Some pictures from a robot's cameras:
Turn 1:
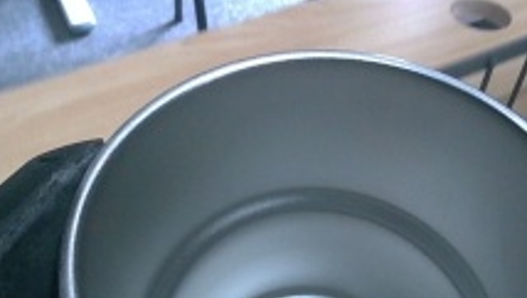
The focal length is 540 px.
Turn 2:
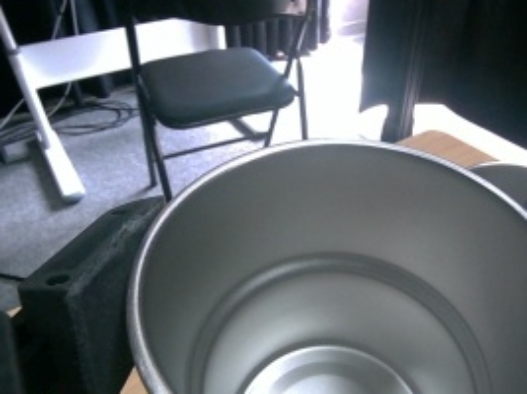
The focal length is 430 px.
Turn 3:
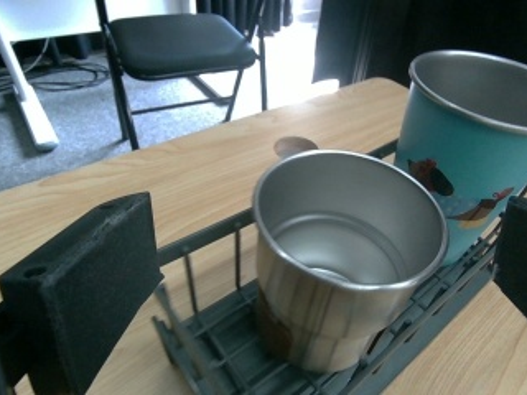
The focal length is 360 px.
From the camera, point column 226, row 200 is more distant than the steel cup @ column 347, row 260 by 0.15 metres.
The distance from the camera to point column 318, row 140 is 0.41 metres.
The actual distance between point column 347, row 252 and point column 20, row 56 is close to 2.06 metres.
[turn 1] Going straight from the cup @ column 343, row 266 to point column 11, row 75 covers 1.45 metres.
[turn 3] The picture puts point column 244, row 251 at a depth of 0.29 metres.
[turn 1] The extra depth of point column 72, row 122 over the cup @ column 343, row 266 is 0.24 metres.
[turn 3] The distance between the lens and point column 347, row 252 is 0.18 metres.
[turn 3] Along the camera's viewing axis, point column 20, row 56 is 1.74 metres out.
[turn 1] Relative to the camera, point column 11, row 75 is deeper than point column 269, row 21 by 0.95 metres.
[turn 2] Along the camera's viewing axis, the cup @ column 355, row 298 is 0.11 metres out.
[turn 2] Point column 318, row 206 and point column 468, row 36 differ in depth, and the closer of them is point column 318, row 206.
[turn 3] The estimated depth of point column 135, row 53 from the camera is 0.96 metres.
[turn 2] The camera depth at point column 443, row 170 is 0.09 metres.
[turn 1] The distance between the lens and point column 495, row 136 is 0.08 metres.
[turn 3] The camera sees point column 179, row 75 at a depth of 0.98 metres.
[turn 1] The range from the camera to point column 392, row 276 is 0.11 metres.
